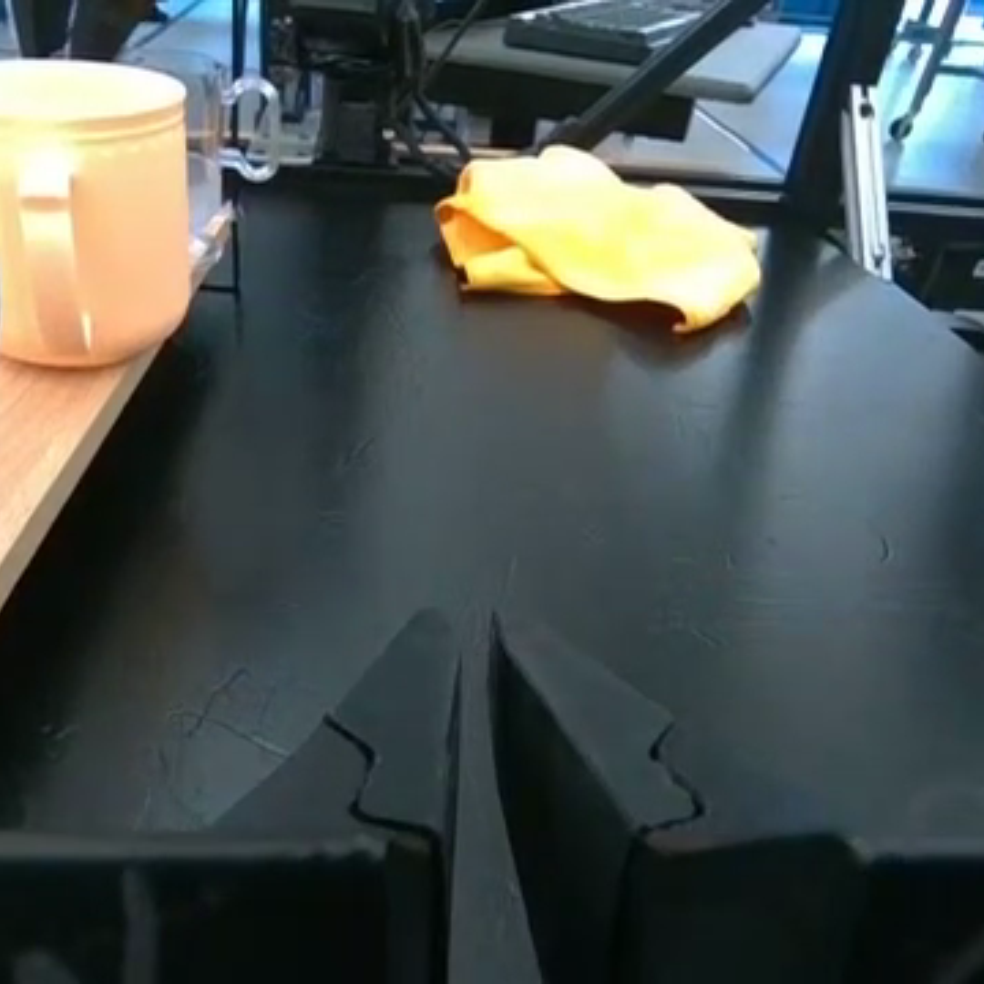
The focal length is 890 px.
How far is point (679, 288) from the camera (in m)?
0.523
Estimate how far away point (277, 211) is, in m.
0.653
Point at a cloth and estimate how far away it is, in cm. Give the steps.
Pixel: (553, 230)
Opposite edges: (440, 202), (759, 265)
Size in pixels = √((759 - 440)² + (265 - 202)²) = 325 px
Real size ≈ 20.5 cm
Distance = focal length × real size / size in pixels = 890 × 20.5 / 325 = 56.1 cm
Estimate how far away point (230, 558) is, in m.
0.309
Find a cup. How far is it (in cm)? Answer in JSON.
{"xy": [53, 135], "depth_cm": 25.6}
